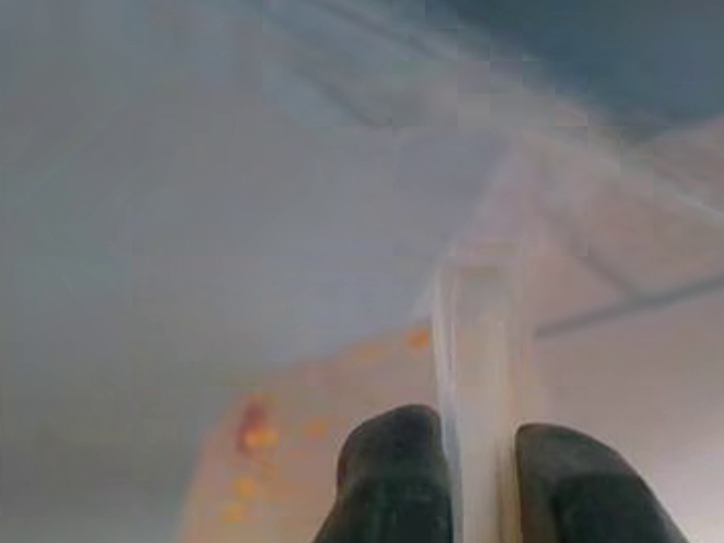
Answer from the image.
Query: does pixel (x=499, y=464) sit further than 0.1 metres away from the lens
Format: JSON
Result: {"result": false}
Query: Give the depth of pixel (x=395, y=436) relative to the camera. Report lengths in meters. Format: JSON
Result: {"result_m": 0.085}
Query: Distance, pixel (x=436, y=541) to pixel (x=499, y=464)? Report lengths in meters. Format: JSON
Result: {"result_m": 0.020}
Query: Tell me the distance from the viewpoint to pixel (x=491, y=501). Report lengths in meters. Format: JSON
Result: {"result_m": 0.081}
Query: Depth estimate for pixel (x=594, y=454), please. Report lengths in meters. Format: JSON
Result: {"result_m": 0.080}
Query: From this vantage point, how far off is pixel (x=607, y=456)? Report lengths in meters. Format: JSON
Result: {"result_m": 0.080}
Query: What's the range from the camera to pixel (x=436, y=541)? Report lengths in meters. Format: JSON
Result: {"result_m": 0.068}
